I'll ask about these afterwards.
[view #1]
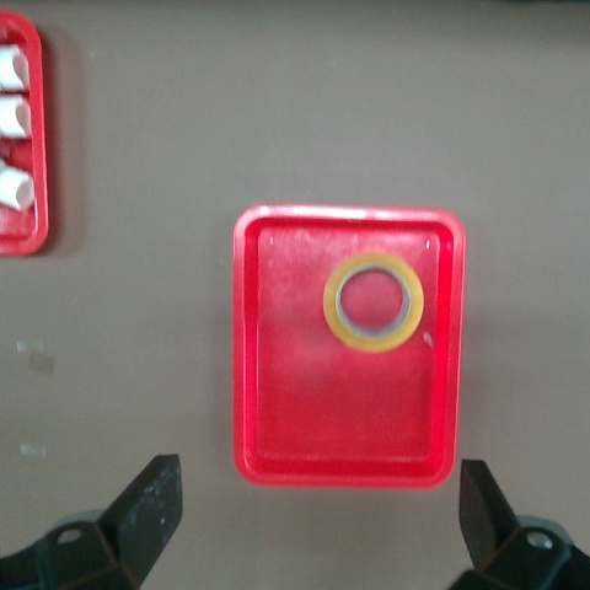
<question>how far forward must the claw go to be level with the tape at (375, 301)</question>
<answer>417 mm</answer>
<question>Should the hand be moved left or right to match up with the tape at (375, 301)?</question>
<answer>Right</answer>
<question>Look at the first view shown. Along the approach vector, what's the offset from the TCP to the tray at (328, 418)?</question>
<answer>413 mm</answer>
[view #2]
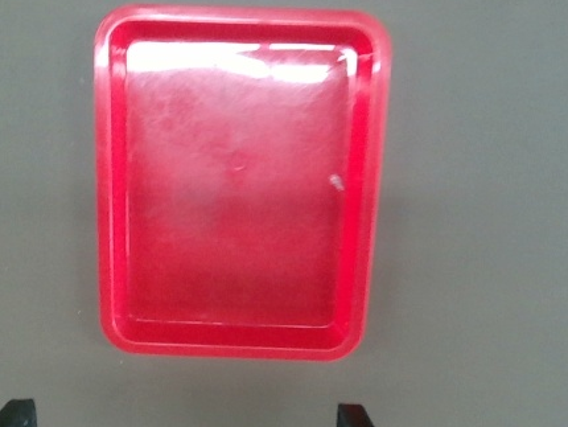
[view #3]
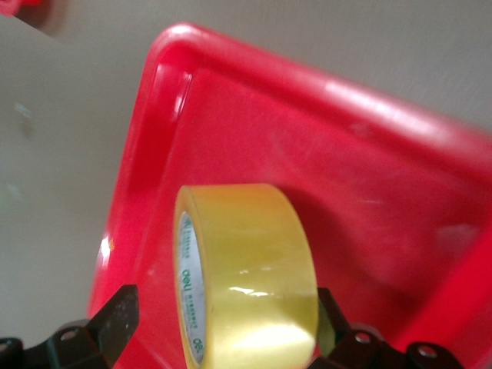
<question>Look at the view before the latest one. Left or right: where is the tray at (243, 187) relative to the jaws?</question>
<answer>Right</answer>
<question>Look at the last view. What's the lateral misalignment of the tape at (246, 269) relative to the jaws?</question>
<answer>Right: 10 mm</answer>
